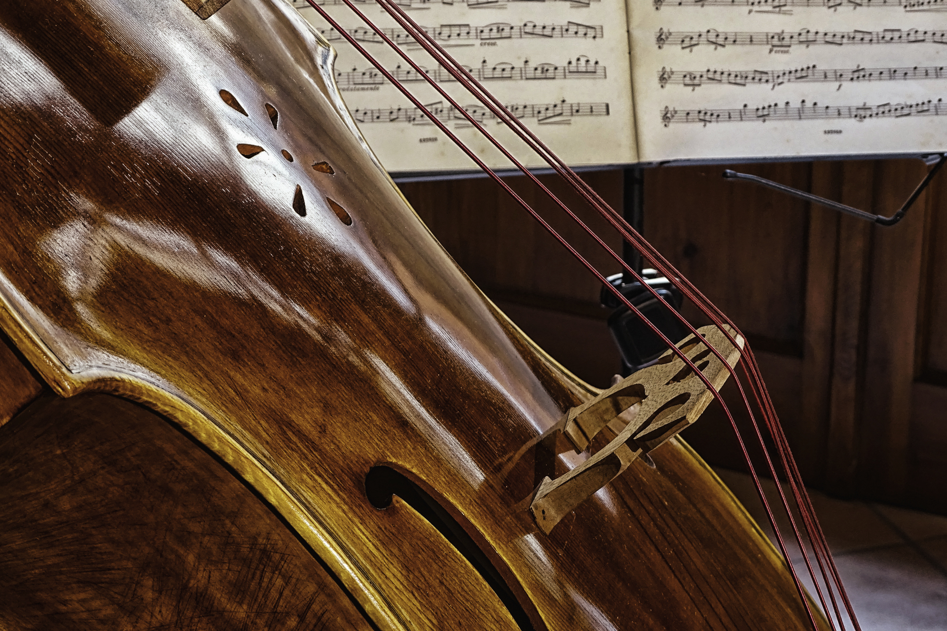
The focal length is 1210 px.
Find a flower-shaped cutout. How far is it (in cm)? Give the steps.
Position in the image: (287, 156)
Edge pixels: (221, 90), (346, 224)
Size in the image = √((346 - 221)² + (224 - 90)²) = 183 px
True size ≈ 7.5 cm
Distance = focal length · true size / size in the image = 1210 · 7.5 / 183 = 49.6 cm
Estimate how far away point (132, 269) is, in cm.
43.8
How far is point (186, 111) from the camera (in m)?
0.475
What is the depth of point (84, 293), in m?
0.425
